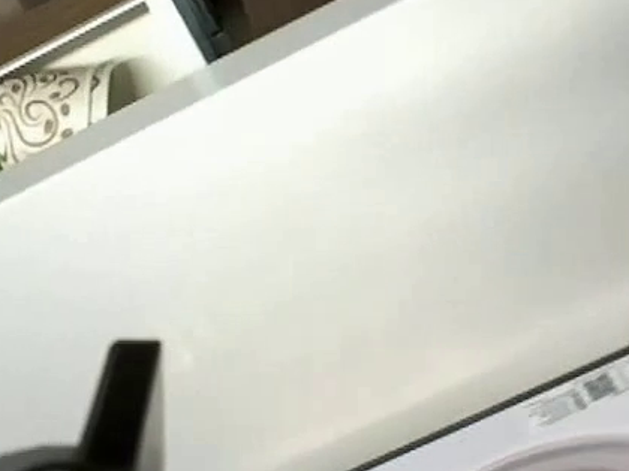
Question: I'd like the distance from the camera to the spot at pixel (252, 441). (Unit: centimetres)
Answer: 70.8 centimetres or so.

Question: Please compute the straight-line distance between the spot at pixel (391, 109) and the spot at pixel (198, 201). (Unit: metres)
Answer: Close to 0.116 metres.

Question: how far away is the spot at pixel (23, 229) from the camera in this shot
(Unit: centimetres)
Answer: Depth: 59.6 centimetres.

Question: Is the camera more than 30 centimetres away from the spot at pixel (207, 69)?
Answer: yes

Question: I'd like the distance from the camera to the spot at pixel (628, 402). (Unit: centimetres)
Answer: It's roughly 69.8 centimetres from the lens.

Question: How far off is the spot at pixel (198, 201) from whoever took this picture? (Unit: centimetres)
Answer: It's roughly 60.4 centimetres from the lens.

